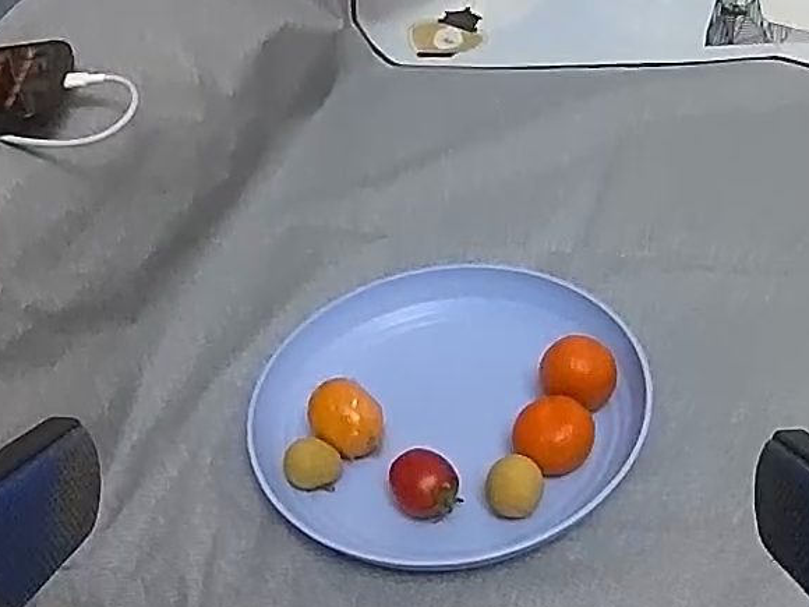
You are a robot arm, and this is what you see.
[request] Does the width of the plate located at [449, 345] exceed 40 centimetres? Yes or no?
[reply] No.
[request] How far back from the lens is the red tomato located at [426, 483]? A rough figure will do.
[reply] Around 45 centimetres.
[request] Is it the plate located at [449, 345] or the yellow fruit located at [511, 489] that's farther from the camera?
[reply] The plate.
